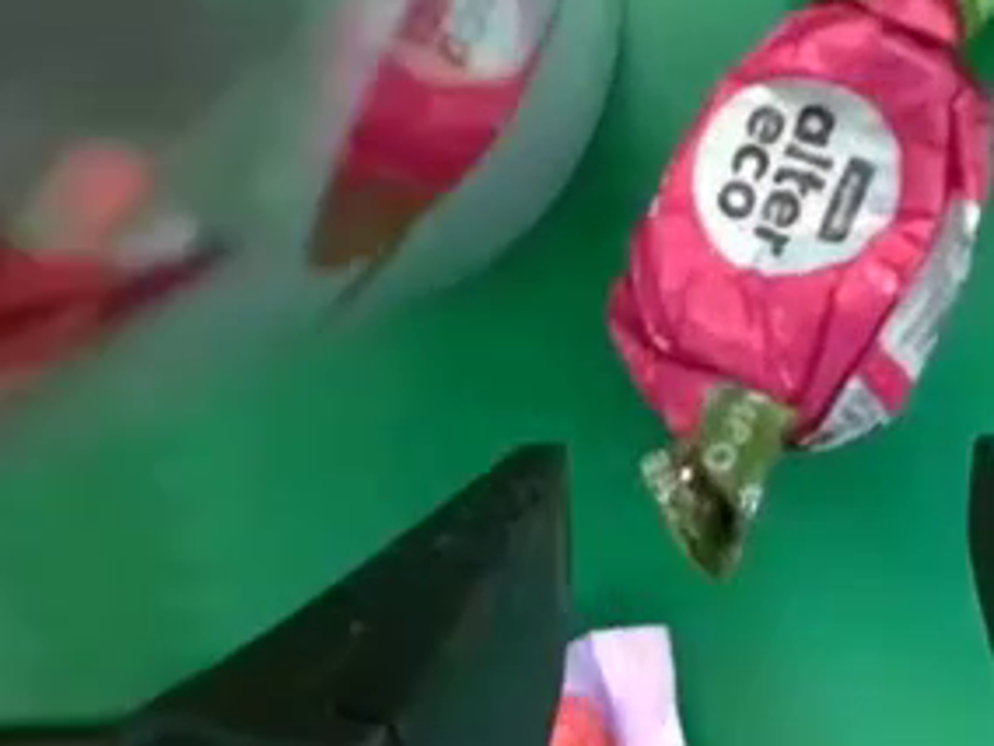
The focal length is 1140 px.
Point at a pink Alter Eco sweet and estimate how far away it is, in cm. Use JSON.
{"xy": [806, 215], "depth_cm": 11.4}
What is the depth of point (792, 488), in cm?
13.3
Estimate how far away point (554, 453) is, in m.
0.103
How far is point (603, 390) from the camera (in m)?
0.132
